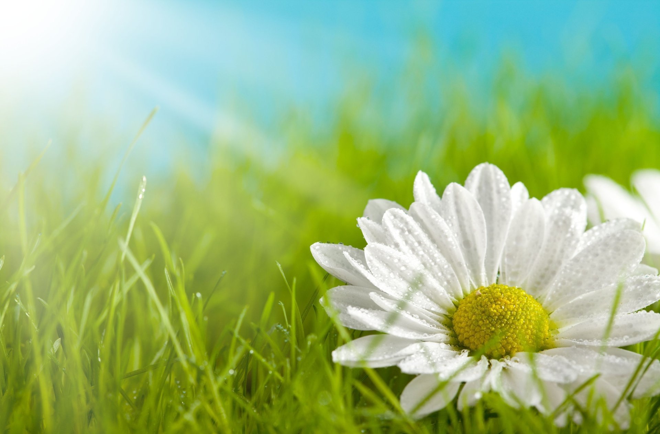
(1) Please tell me the depth of the yellow pollen disc as seen from the camera. Round it.
Solution: roughly 14 cm
(2) If you stretched a string from the dewy grass blade seen at (135, 211) straight to the yellow pollen disc seen at (501, 322), how long would it be? Round it.
Solution: roughly 7 cm
(3) Note to self: check how much farther the spot at pixel (236, 295) is from the camera than the white petal seen at (492, 210). Round it.
Solution: roughly 5 cm
(4) How far does the camera sit from the dewy grass blade seen at (135, 211)? Round it.
Solution: roughly 15 cm
